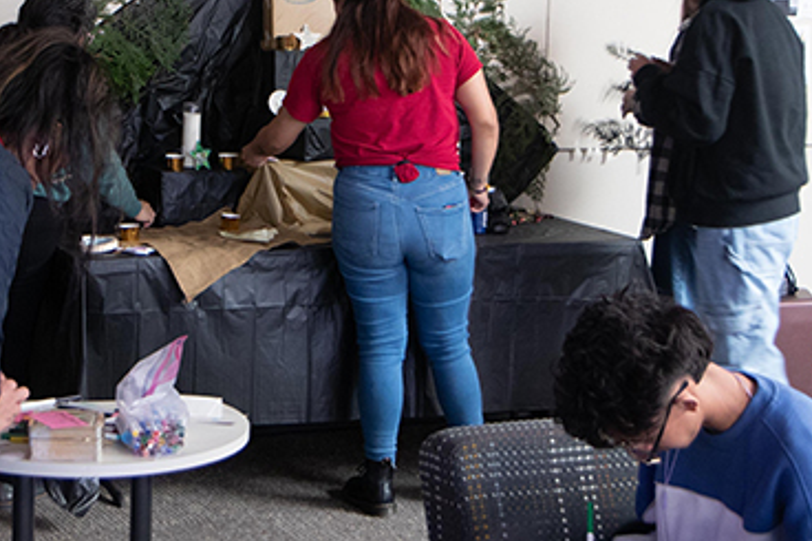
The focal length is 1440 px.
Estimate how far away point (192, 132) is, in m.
4.125
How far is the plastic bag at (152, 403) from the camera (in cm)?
197.8
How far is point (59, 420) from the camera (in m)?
2.010
